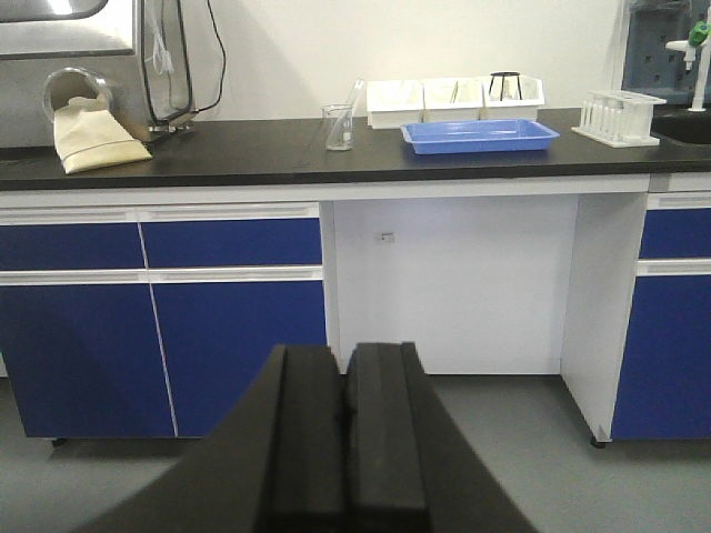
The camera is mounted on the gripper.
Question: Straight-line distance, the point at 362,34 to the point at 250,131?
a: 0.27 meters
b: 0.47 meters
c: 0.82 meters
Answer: b

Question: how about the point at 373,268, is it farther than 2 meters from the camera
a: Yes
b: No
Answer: b

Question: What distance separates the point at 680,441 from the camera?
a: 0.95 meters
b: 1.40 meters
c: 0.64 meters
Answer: b

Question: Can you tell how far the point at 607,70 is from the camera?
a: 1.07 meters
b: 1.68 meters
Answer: b

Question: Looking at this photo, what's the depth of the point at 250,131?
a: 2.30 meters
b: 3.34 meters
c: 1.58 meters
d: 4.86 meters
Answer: c

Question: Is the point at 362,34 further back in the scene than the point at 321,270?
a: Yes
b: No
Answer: a

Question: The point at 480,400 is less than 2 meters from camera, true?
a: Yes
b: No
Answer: a

